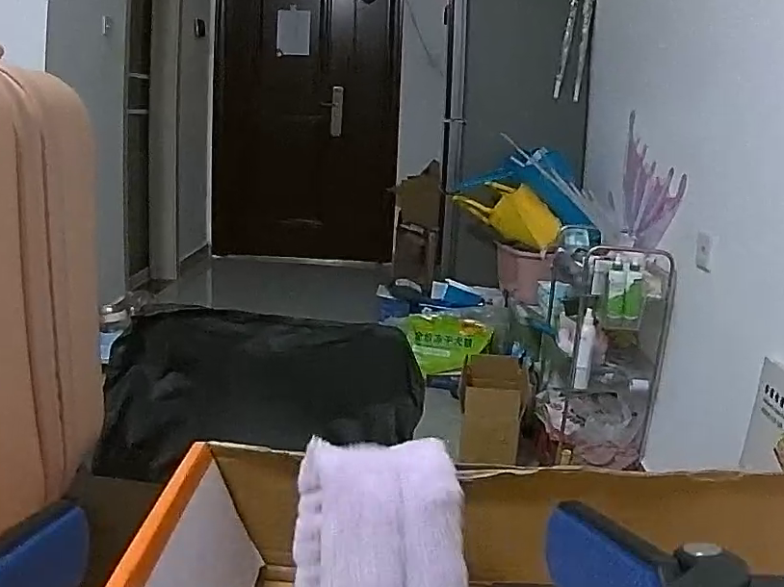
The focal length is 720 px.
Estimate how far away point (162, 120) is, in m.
3.706
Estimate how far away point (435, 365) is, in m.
2.387
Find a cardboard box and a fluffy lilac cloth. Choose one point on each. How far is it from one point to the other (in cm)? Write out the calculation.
Cardboard box: pixel (491, 380), depth: about 198.0 cm
Fluffy lilac cloth: pixel (378, 520), depth: about 25.8 cm
Offset in the image plane: about 46.6 cm
Depth offset = 198.0 - 25.8 = 172.2 cm
Straight-line distance = sqrt(offset in the image plane^2 + depth offset^2) = sqrt(46.6^2 + 172.2^2) = 178.4 cm
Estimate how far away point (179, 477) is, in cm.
27.3
